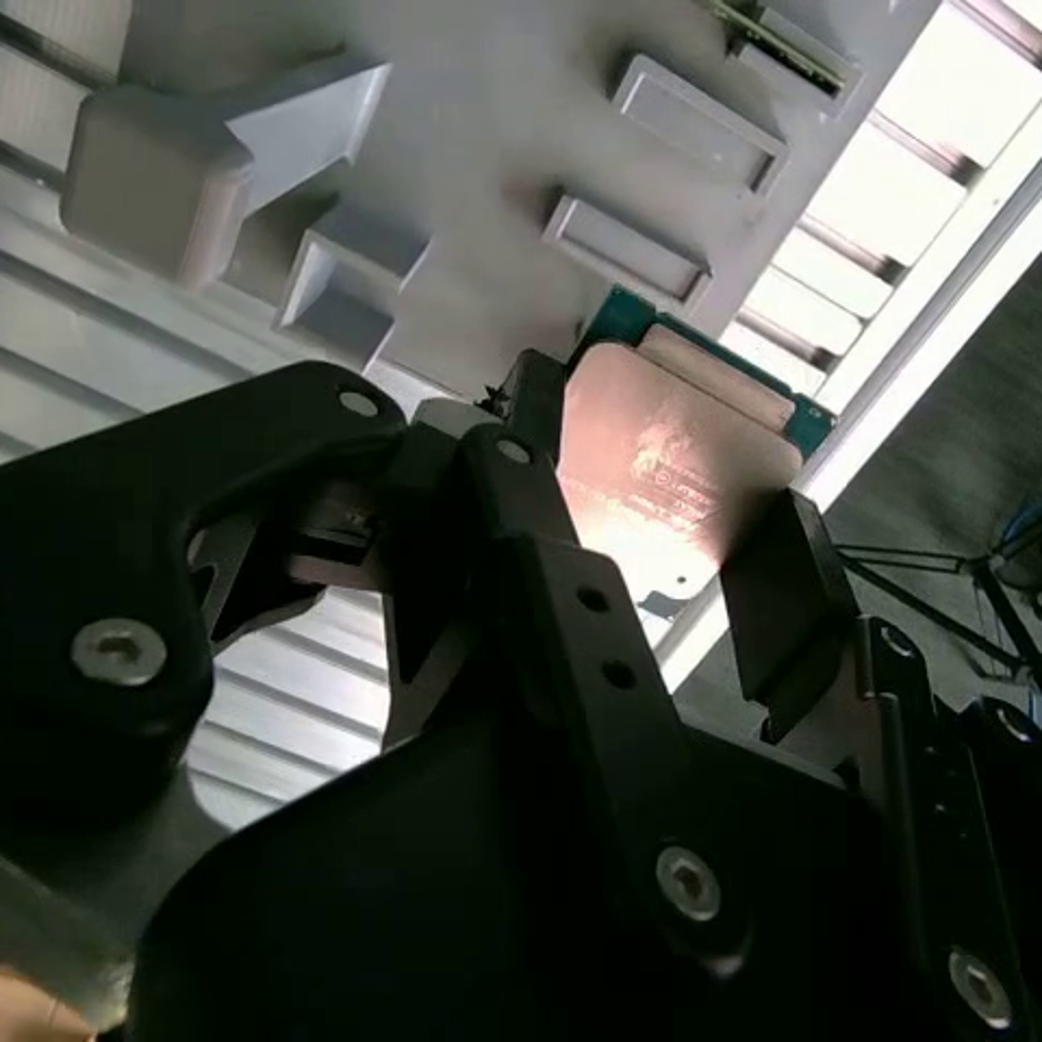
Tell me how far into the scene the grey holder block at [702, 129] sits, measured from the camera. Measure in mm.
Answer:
around 268 millimetres
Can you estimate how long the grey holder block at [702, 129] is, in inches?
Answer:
around 2.2 inches
